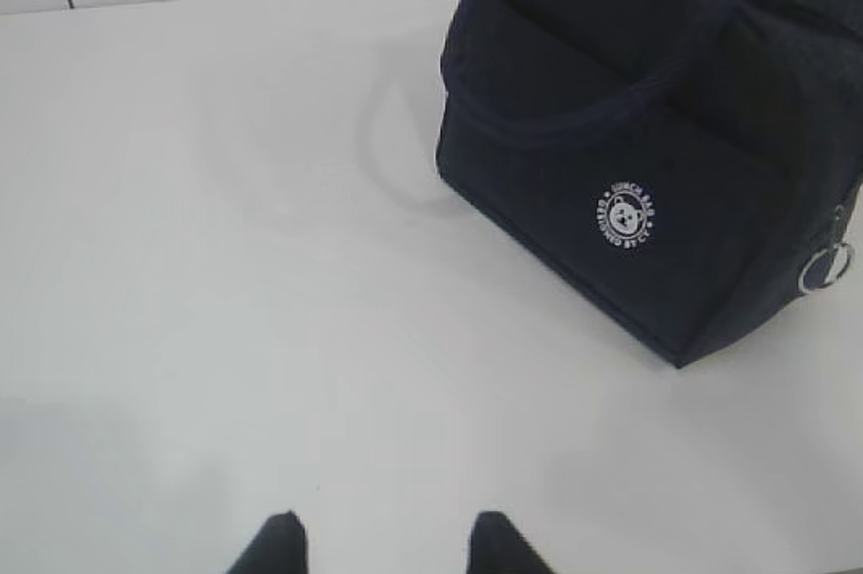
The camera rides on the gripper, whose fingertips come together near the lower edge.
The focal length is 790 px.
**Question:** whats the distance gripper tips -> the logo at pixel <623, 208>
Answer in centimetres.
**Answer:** Roughly 34.0 cm.

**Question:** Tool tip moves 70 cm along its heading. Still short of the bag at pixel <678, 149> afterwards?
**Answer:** No.

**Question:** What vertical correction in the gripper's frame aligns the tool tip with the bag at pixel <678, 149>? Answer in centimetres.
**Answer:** It's 3.1 cm up.

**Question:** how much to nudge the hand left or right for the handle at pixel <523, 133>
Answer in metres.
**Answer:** About 0.068 m to the right.

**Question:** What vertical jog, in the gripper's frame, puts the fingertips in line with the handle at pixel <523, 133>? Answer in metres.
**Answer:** Shift 0.038 m up.

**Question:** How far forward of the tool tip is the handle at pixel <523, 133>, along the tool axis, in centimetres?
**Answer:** The handle at pixel <523, 133> is 29.0 cm ahead.

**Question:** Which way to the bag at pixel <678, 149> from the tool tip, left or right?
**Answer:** For the bag at pixel <678, 149>, it's right.

